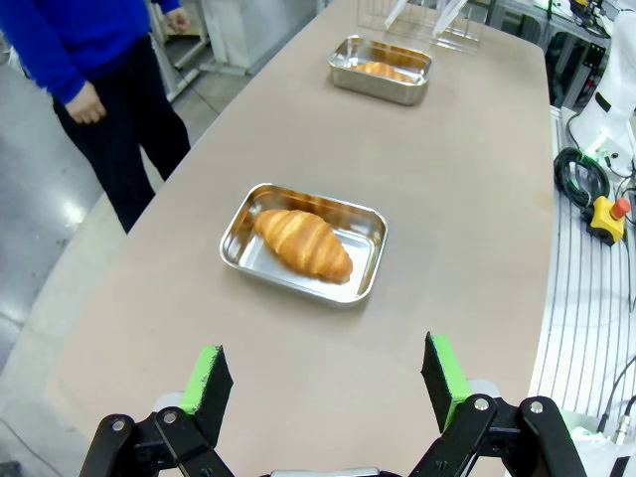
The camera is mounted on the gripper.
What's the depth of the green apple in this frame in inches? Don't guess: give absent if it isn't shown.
absent

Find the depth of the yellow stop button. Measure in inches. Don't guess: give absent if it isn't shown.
The yellow stop button sits 23.0 inches from the camera.

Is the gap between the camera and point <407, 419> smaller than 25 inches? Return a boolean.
true

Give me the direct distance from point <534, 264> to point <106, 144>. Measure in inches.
The actual distance between point <534, 264> and point <106, 144> is close to 36.8 inches.

